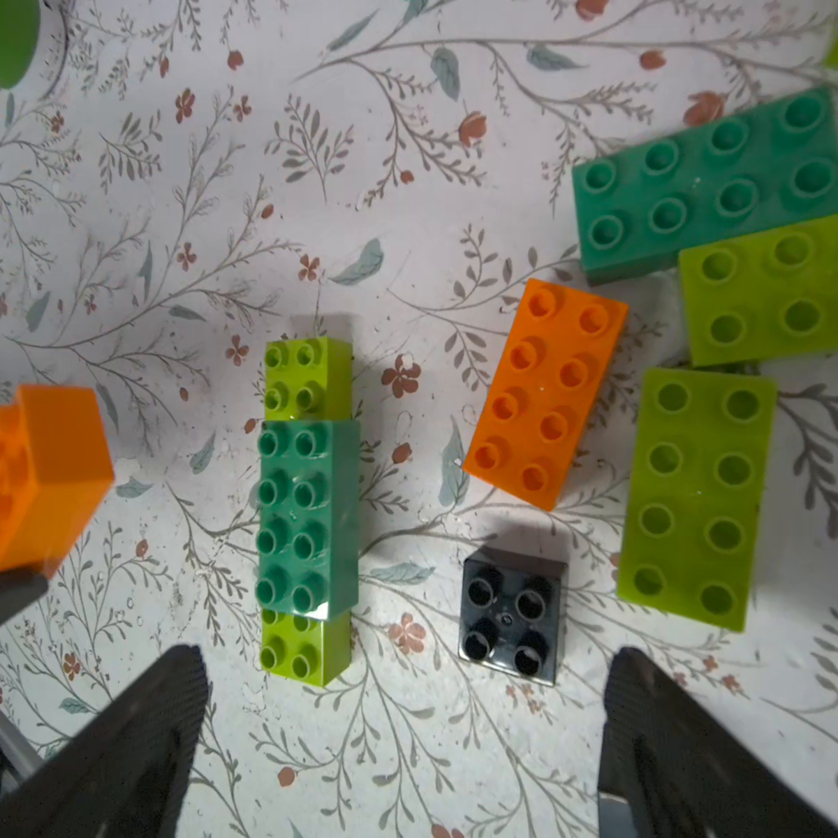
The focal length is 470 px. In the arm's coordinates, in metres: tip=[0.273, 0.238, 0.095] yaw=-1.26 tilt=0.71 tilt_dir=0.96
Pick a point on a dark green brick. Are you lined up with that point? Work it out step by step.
Dark green brick: at (308, 508)
Spot straight below the gripper: (498, 595)
Offset right in the picture ≈ -0.058 m
Offset up in the picture ≈ 0.025 m
Picture right, in the arm's axes = (cos(yaw), sin(yaw)) = (cos(-1.26), sin(-1.26)) = (0.306, -0.952)
Picture up, in the arm's axes = (-sin(yaw), cos(yaw)) = (0.952, 0.306)
Move = offset right × picture right + offset up × picture up = -0.058 × (0.306, -0.952) + 0.025 × (0.952, 0.306) = (0.006, 0.063) m
Goal = tip + move = (0.273, 0.238) + (0.006, 0.063) = (0.279, 0.301) m
Length of the move = √(0.006² + 0.063²) = 0.063 m
Lined up (within 0.02 m)? 0.063 ≥ 0.02, so no
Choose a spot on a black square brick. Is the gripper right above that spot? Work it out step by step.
Black square brick: at (510, 626)
Spot straight below the gripper: (498, 595)
Offset right in the picture ≈ 0.004 m
Offset up in the picture ≈ -0.008 m
Picture right, in the arm's axes = (cos(yaw), sin(yaw)) = (cos(-1.26), sin(-1.26)) = (0.306, -0.952)
Picture up, in the arm's axes = (-sin(yaw), cos(yaw)) = (0.952, 0.306)
Move = offset right × picture right + offset up × picture up = 0.004 × (0.306, -0.952) + (-0.008) × (0.952, 0.306) = (-0.006, -0.006) m
Goal = tip + move = (0.273, 0.238) + (-0.006, -0.006) = (0.267, 0.232) m
Length of the move = √((-0.006)² + (-0.006)²) = 0.008 m
Lined up (within 0.02 m)? 0.008 < 0.02, so yes
